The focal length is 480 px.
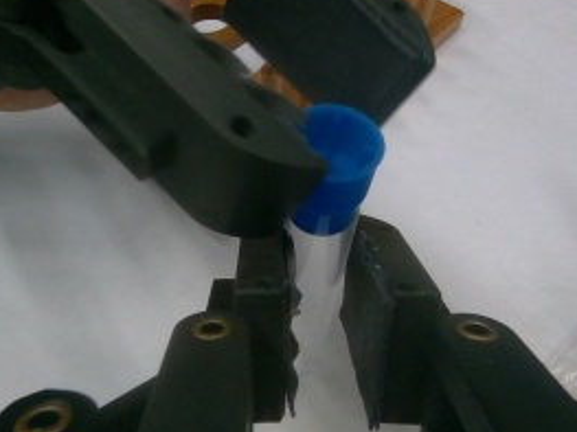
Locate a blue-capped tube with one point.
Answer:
(336, 187)

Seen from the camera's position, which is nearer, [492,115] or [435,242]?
[435,242]

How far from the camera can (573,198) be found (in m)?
0.272

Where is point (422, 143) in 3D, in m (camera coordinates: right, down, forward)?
(0.081, -0.044, 0.294)

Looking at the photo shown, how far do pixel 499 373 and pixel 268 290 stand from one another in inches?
1.33

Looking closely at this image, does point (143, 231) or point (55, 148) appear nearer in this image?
point (143, 231)

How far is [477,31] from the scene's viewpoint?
359 millimetres

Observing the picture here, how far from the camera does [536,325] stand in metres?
0.228

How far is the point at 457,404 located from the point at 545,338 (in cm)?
19.4

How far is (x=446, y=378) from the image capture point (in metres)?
0.065

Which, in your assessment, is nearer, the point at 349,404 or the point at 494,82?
the point at 349,404

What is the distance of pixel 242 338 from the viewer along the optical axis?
0.067 m

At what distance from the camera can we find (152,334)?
0.221 meters

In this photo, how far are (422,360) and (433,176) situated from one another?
216 millimetres

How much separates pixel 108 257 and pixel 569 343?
228 millimetres

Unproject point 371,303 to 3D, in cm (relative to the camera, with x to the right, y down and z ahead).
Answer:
(1.4, 1.5, 8.2)

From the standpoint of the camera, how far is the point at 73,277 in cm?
23.7

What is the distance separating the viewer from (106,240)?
0.250 metres
